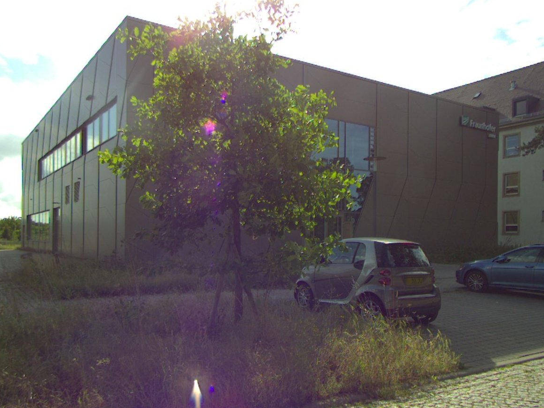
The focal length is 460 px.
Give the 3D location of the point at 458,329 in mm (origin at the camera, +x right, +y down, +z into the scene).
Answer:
(3145, 2074, 8280)

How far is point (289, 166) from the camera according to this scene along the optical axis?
6.14 metres

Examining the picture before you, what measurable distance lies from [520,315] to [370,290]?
364cm

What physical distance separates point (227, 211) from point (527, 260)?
9.71 metres

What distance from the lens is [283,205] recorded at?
23.6ft

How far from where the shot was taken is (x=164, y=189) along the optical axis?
6.67m

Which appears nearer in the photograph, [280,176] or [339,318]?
[280,176]

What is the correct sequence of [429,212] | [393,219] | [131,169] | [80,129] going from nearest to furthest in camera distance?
[131,169] → [80,129] → [393,219] → [429,212]

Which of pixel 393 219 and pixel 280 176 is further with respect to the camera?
pixel 393 219

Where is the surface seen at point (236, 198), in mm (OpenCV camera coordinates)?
(-430, -57, 5526)

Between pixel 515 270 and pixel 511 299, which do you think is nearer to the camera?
pixel 511 299

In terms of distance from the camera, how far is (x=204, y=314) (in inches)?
283

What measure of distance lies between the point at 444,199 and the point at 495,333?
2480cm

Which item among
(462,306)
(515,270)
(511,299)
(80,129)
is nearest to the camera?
(462,306)

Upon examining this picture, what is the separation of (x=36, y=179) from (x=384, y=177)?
84.0ft

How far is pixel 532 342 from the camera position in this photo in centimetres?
754

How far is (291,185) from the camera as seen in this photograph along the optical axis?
630 centimetres

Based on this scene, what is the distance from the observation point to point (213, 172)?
584 centimetres

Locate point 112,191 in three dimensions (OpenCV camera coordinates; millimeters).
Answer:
(-6870, -541, 19373)

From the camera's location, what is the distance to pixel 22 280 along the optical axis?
38.1ft

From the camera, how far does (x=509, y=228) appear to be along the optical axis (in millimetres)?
46246

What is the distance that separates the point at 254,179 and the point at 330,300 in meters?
2.70

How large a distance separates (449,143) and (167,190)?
2883 cm
